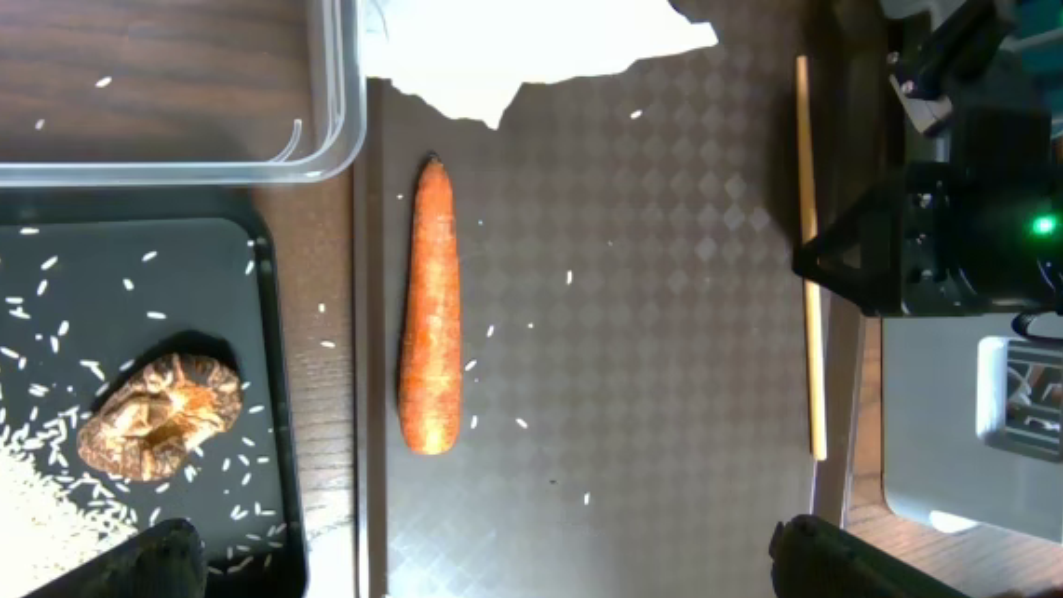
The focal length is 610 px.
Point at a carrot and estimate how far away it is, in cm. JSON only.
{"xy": [430, 366], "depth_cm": 27.9}
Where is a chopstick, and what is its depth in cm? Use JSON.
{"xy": [814, 328], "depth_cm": 37.1}
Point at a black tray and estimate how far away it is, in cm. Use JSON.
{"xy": [198, 224], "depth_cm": 26.1}
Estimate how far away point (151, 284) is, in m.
0.258
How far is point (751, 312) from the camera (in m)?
0.355
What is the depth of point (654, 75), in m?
0.318
